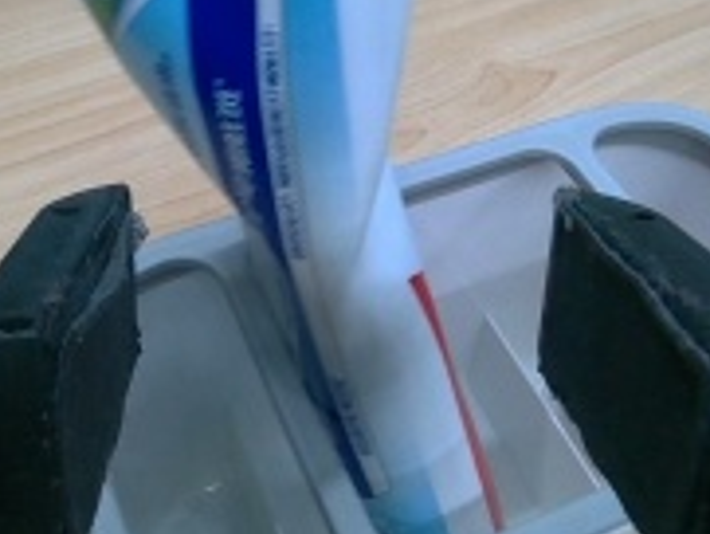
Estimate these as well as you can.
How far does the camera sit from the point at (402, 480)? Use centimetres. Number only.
14.3
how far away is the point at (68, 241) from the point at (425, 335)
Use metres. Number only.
0.070
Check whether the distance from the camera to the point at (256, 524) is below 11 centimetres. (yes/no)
no
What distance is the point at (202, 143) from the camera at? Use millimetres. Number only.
113
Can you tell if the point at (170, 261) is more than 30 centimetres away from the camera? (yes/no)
no
